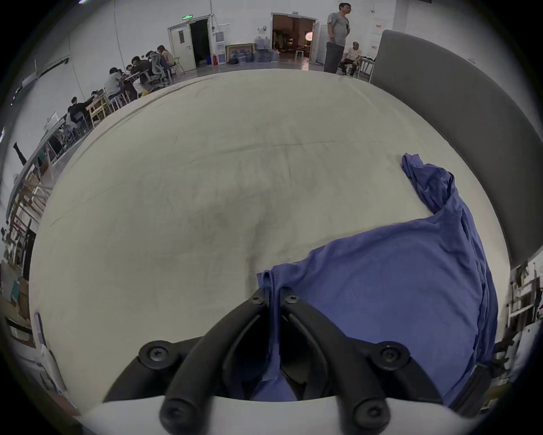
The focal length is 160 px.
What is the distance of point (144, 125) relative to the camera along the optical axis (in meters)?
0.334

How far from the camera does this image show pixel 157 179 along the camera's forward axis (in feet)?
0.757

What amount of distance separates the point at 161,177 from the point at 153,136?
0.584 ft

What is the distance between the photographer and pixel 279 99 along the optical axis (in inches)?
14.57

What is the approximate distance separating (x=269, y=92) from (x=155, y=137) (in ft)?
1.162

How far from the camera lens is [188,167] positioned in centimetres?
23.7

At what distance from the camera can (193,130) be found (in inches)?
11.41

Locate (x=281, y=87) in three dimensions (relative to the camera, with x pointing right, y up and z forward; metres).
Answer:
(0.032, 0.444, 0.429)

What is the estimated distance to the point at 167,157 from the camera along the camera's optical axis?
0.250 metres

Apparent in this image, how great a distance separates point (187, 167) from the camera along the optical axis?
23.7 centimetres

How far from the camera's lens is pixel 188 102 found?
0.386 metres

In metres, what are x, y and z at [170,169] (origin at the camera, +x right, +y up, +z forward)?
(-0.175, 0.085, 0.237)

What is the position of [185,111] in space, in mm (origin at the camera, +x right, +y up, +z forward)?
(-243, 301, 350)

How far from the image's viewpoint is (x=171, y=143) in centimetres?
27.0
